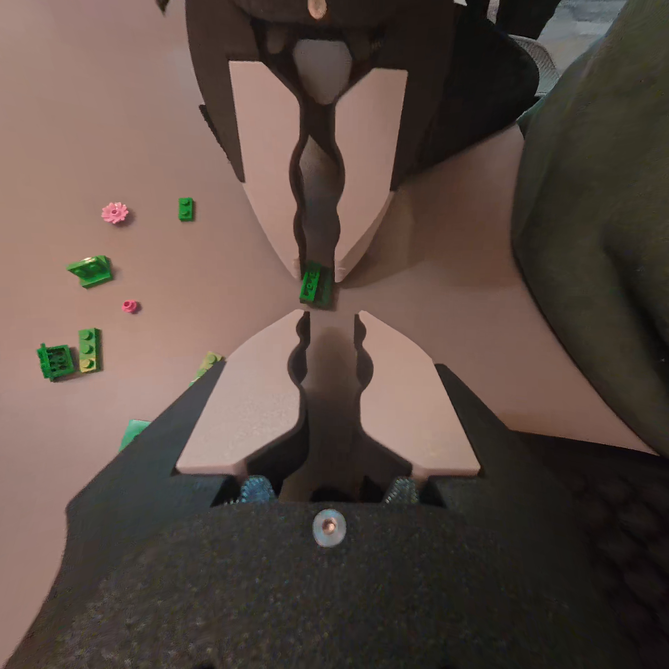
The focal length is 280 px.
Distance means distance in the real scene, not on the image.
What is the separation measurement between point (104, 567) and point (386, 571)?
1.84 inches

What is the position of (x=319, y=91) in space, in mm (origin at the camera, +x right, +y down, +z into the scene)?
(-7, -115, 133)

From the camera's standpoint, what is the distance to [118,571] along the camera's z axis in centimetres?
4.3

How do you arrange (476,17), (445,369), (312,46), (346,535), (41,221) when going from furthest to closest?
(476,17) > (41,221) > (312,46) > (445,369) > (346,535)

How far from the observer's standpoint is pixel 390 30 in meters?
0.098

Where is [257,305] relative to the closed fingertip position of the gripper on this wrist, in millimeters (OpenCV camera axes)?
(-44, -8, 22)

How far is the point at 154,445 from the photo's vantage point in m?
0.066

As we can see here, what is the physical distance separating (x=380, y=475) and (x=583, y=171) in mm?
181

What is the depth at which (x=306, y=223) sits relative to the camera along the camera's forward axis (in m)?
0.184

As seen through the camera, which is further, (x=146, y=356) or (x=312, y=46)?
(x=146, y=356)

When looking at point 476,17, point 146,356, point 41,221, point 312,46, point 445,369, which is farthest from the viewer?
point 476,17

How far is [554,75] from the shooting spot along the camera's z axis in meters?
0.311

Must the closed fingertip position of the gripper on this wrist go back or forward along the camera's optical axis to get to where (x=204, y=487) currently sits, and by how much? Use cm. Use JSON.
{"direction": "back", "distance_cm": 8.5}

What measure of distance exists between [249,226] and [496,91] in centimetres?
20.0

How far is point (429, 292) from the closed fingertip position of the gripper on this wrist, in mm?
69

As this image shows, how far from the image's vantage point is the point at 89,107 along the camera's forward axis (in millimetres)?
205

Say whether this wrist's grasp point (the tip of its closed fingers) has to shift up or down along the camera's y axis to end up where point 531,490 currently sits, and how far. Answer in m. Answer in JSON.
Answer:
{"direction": "down", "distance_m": 0.042}

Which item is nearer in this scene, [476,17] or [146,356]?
[146,356]

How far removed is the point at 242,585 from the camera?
0.042m

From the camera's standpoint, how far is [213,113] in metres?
0.114

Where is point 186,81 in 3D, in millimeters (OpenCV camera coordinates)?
(-115, -197, 218)

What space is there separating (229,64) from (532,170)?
186mm

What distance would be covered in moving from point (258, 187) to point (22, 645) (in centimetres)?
14.4

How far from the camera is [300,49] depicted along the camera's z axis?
0.116 metres

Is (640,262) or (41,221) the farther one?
(41,221)

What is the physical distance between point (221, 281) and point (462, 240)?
15.7 centimetres

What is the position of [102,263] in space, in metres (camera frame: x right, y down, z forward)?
(-0.134, -0.041, 0.162)
